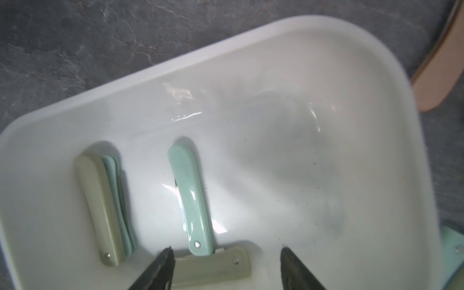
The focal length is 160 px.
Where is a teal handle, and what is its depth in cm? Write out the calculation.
Position in the image: (181, 158)
Opposite edges: (178, 143), (204, 255)
Size in the image = sqrt((204 - 178)**2 + (255 - 143)**2) = 115 px
Actual size ~ 10.0 cm
Depth = focal length * actual size / size in the image = 160 * 10.0 / 115 = 13.9 cm
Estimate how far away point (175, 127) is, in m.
0.151
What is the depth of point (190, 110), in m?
0.149
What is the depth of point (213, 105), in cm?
14.6
